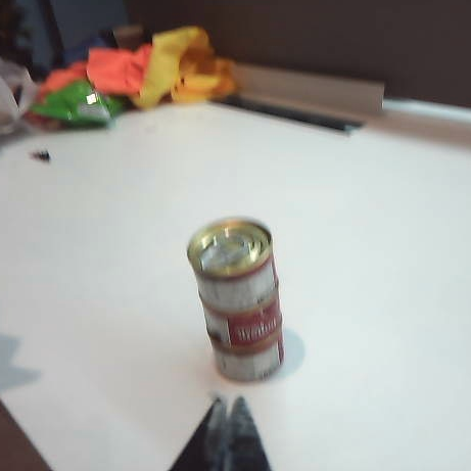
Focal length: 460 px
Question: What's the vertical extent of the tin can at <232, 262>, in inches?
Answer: As it sits, the tin can at <232, 262> is 4.2 inches tall.

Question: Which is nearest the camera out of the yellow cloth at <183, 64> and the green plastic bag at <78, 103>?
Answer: Between the yellow cloth at <183, 64> and the green plastic bag at <78, 103>, the lens is nearest to the green plastic bag.

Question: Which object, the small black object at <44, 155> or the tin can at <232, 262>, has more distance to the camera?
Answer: Looking at the small black object at <44, 155> and the tin can at <232, 262>, the one further back is the small black object.

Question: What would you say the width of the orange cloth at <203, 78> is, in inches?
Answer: Side to side, the width of the orange cloth at <203, 78> is about 4.2 inches.

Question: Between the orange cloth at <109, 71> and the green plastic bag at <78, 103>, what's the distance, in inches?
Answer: Measured point to point, the orange cloth at <109, 71> and the green plastic bag at <78, 103> are 4.9 inches apart.

